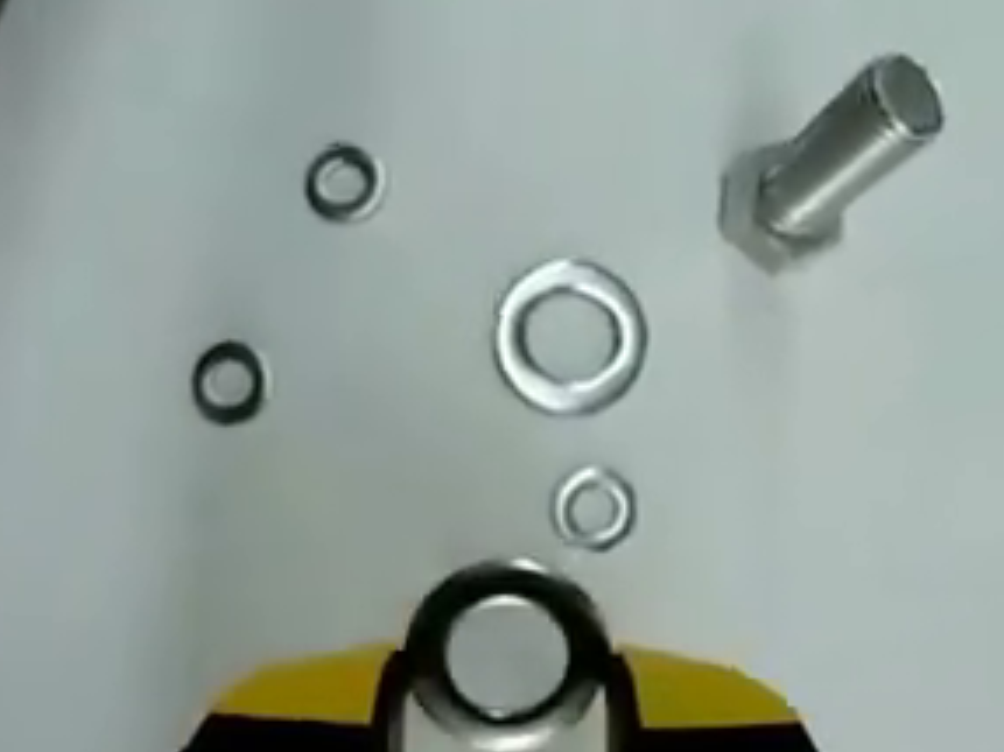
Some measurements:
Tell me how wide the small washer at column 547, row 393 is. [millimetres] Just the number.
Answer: 36
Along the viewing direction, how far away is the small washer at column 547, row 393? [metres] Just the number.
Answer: 0.169
